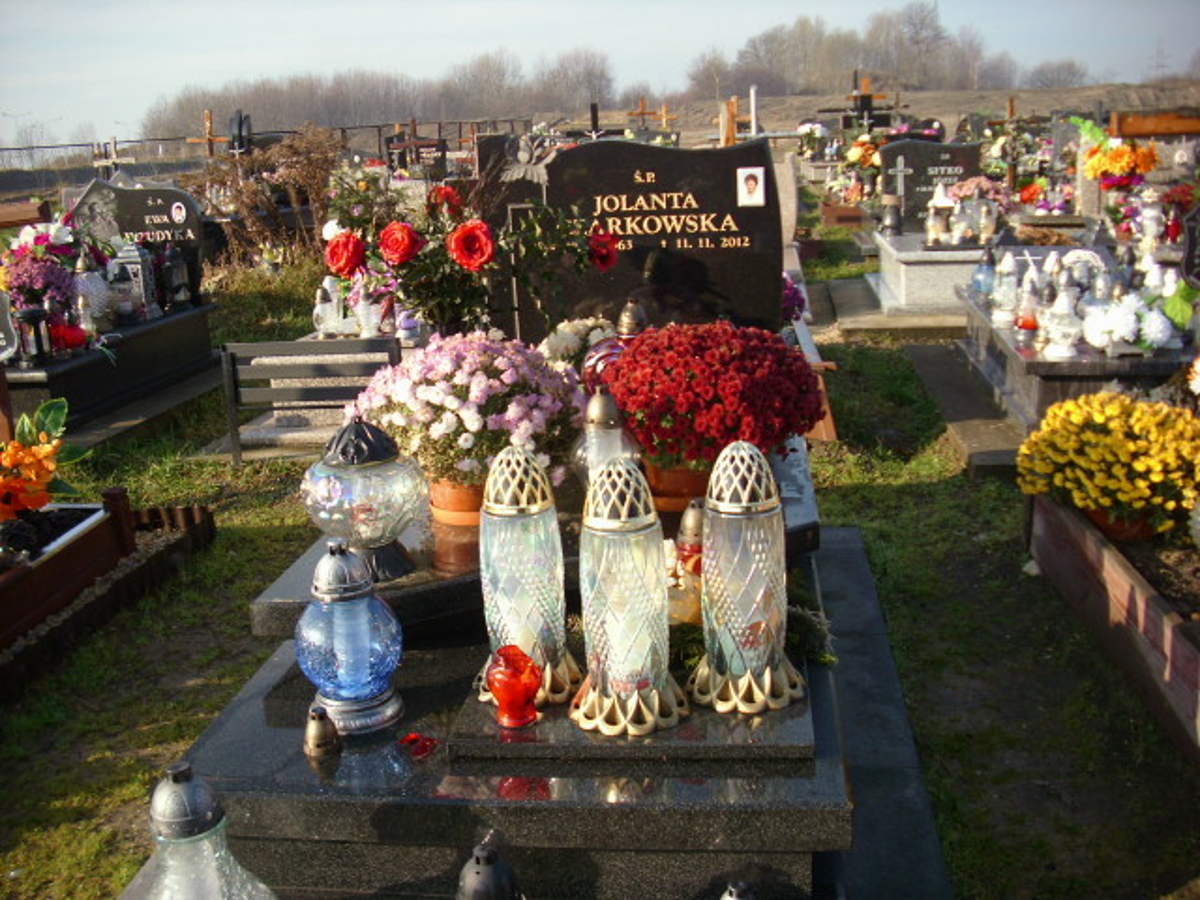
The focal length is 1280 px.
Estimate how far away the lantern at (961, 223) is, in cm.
841.8
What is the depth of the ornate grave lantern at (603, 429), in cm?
244.9
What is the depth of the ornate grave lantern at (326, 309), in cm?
600.4
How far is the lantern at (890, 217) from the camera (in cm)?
944.0
